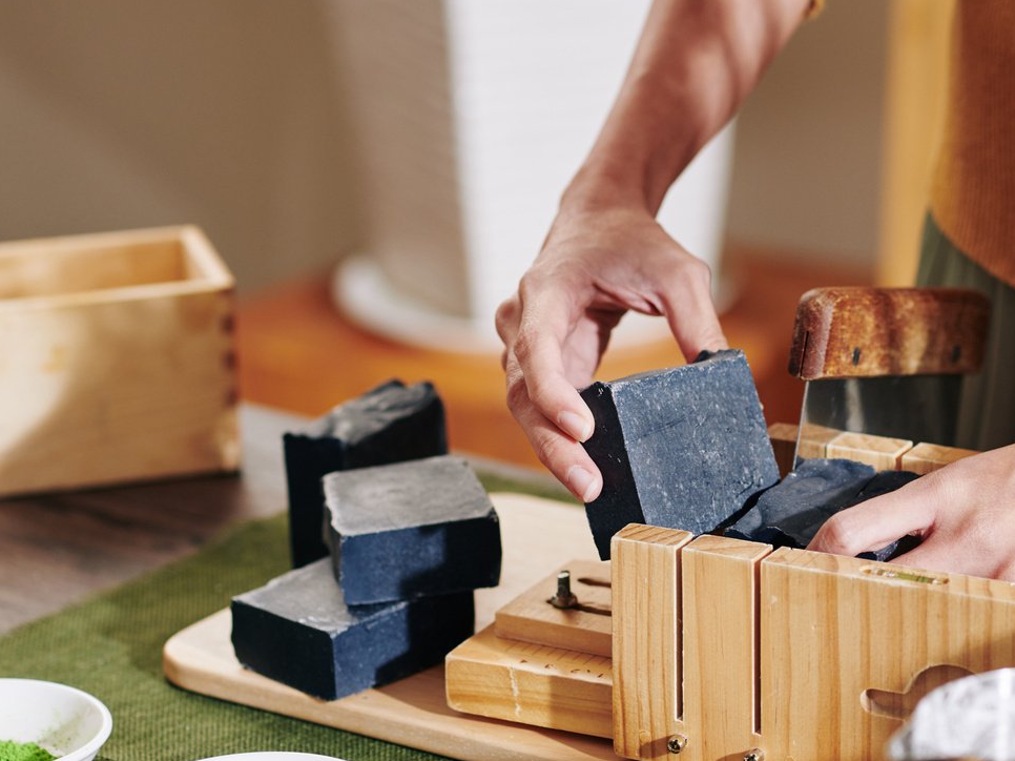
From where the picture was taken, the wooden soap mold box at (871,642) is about 876 mm away.
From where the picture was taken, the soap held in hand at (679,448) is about 958 mm away.
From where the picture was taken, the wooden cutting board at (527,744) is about 953 mm away.
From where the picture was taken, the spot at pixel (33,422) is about 1281 mm away.
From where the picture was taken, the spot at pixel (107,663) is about 1066 mm away.
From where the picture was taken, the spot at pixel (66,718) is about 968 mm away.
